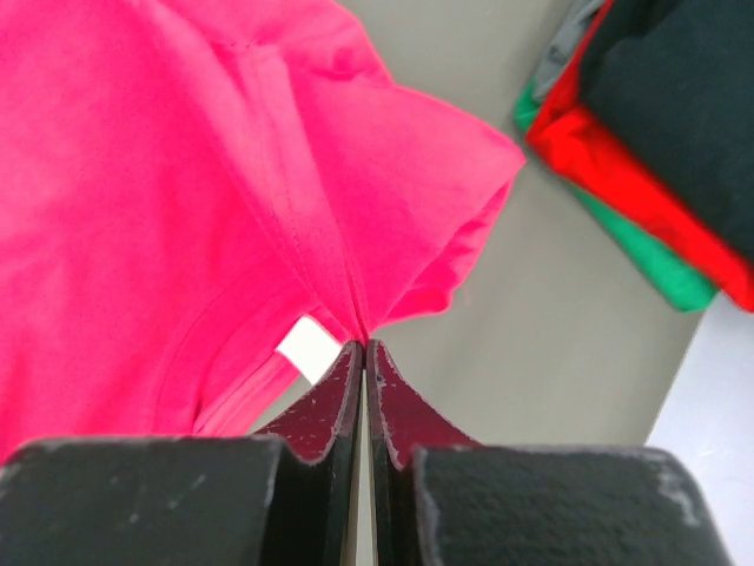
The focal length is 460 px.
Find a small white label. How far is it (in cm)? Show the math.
Pixel: (310, 347)
Edges: (295, 365), (326, 331)
Size in pixels = √((326 - 295)² + (365 - 331)²) = 46 px
True size ≈ 2.6 cm
Depth = focal length · true size / size in pixels = 460 · 2.6 / 46 = 26.0 cm
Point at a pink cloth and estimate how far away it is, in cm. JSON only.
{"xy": [145, 147], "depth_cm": 22.9}
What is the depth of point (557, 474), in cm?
3.2
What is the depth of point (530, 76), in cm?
31.3
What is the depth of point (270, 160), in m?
0.188
